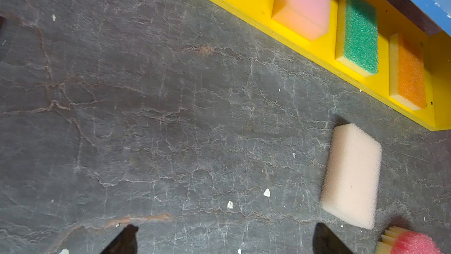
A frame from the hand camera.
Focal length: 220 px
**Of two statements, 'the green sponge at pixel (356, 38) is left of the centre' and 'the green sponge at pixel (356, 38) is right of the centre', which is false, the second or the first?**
The first.

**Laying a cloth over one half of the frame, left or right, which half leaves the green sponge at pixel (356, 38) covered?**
Right.

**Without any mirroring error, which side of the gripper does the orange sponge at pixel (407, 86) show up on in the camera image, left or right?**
Right.

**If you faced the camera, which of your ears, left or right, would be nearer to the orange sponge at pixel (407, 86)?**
Left.

